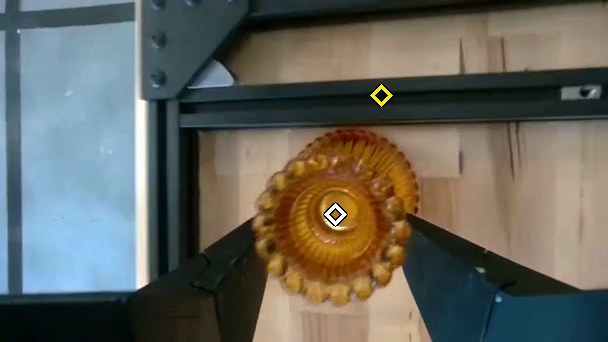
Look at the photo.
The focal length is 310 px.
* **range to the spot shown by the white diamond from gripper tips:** 2 cm
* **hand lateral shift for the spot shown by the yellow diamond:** right 2 cm
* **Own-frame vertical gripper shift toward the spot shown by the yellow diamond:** up
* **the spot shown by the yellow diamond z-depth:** 15 cm
